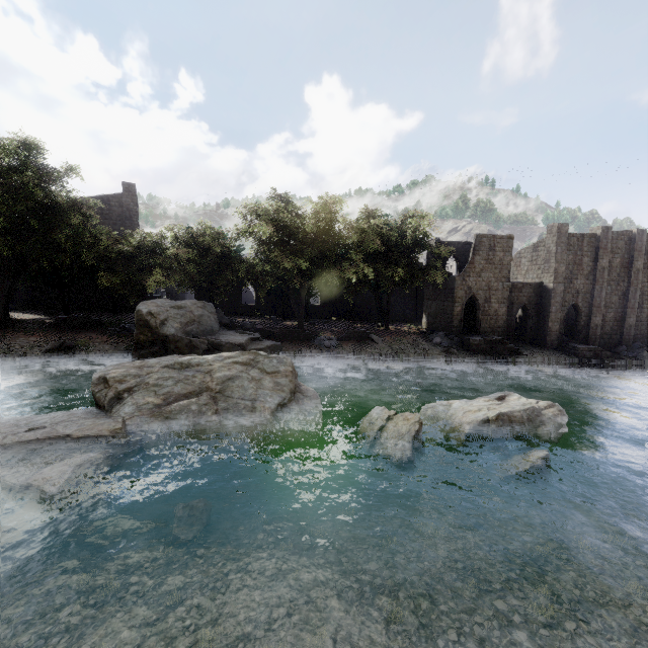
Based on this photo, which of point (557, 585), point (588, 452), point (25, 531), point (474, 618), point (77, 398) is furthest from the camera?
point (77, 398)

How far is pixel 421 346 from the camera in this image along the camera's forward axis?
29.2 metres

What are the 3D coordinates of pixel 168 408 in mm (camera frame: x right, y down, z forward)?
(-5456, 2968, 11375)

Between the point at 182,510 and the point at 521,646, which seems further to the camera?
the point at 182,510

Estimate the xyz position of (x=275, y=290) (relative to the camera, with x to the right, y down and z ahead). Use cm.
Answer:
(-532, -375, 3581)

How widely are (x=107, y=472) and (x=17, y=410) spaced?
7686 mm

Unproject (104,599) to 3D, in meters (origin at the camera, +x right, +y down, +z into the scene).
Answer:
(-4.23, 5.33, 6.25)

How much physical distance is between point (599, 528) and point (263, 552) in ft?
29.9

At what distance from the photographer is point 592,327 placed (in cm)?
3422

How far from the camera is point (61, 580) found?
6645 millimetres

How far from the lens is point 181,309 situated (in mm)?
21609

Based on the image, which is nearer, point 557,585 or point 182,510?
point 557,585

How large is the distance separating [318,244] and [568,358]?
26.5m

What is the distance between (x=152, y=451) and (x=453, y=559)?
9299 mm

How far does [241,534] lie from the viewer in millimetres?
8180

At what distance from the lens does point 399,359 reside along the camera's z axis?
2569 cm

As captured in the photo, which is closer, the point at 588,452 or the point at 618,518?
the point at 618,518

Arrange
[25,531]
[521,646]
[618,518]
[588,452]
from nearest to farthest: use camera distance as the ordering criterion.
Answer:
[521,646]
[25,531]
[618,518]
[588,452]

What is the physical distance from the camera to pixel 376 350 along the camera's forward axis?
26938 millimetres

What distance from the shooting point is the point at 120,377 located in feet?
39.2

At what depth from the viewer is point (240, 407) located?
40.6ft

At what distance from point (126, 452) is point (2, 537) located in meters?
3.08

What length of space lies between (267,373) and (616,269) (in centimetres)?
3972
